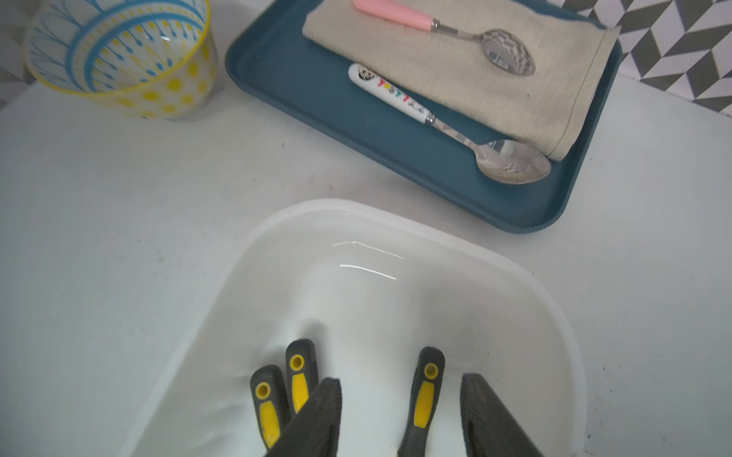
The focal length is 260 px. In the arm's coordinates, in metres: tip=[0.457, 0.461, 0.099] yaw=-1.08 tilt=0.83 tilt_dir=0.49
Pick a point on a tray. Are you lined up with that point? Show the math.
Tray: at (280, 67)
Going straight down, the gripper lands at: (386, 364)
Gap right in the image ≈ -0.095 m
Gap up in the image ≈ 0.225 m
Image right, in the arm's axes = (cos(yaw), sin(yaw)) = (cos(-1.08), sin(-1.08)) = (0.471, -0.882)
Image up, in the arm's axes = (-sin(yaw), cos(yaw)) = (0.882, 0.471)
Move = gap right × image right + gap up × image up = -0.095 × (0.471, -0.882) + 0.225 × (0.882, 0.471) = (0.154, 0.190) m
New position = tip + move = (0.457, 0.461) + (0.154, 0.190) = (0.611, 0.651) m
Distance to move = √(0.154² + 0.190²) = 0.245 m
Lined up (within 0.02 m)? 0.245 ≥ 0.02, so no
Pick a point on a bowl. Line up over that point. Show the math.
Bowl: at (128, 54)
Going straight down, the gripper lands at: (386, 364)
Gap right in the image ≈ -0.228 m
Gap up in the image ≈ 0.229 m
Image right, in the arm's axes = (cos(yaw), sin(yaw)) = (cos(-1.08), sin(-1.08)) = (0.471, -0.882)
Image up, in the arm's axes = (-sin(yaw), cos(yaw)) = (0.882, 0.471)
Move = gap right × image right + gap up × image up = -0.228 × (0.471, -0.882) + 0.229 × (0.882, 0.471) = (0.095, 0.309) m
New position = tip + move = (0.457, 0.461) + (0.095, 0.309) = (0.552, 0.770) m
Distance to move = √(0.095² + 0.309²) = 0.323 m
Lined up before moving (within 0.02 m)? 0.323 ≥ 0.02, so no
